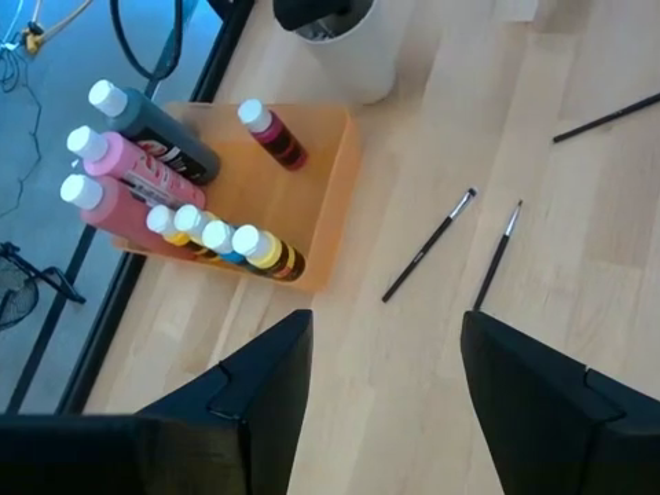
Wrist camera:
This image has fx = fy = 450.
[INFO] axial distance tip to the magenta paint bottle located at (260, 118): 35 centimeters
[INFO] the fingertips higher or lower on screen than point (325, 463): higher
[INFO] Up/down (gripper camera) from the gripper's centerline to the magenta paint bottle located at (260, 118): up
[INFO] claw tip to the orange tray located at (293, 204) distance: 41 centimeters
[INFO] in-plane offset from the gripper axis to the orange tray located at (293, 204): 7 centimeters left, 7 centimeters down
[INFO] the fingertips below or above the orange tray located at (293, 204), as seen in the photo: below
